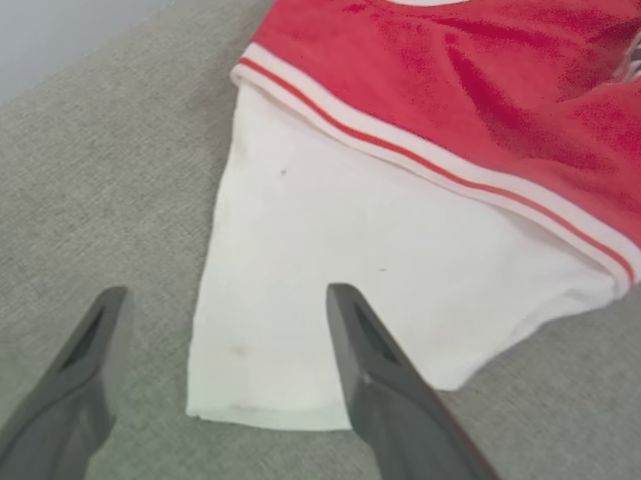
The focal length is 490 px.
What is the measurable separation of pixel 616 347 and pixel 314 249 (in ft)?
0.38

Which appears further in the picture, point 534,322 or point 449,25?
point 449,25

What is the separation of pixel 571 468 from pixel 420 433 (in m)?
0.13

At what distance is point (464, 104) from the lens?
0.21m

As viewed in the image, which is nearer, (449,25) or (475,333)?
(475,333)

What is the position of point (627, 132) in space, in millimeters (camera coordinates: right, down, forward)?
(114, -41, 201)

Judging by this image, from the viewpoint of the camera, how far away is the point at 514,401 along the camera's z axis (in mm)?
180

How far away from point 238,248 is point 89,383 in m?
0.11

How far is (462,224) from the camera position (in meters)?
0.19

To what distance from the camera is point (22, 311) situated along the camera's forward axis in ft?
0.54

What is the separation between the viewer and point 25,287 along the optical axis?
6.58 inches

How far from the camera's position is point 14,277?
0.17 meters

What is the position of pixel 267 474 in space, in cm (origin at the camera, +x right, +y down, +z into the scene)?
(-1.7, 7.4, 15.5)

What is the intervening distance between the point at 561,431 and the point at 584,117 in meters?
0.12

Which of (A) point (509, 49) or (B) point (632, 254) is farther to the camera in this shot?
(A) point (509, 49)

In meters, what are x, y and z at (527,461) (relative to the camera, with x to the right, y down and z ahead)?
(0.066, 0.072, 0.173)

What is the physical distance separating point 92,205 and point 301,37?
115 mm

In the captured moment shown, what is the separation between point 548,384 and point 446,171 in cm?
8.2

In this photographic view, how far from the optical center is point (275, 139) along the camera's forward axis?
0.655 feet

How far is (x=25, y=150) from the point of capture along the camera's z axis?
193mm

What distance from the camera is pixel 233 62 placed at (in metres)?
0.23
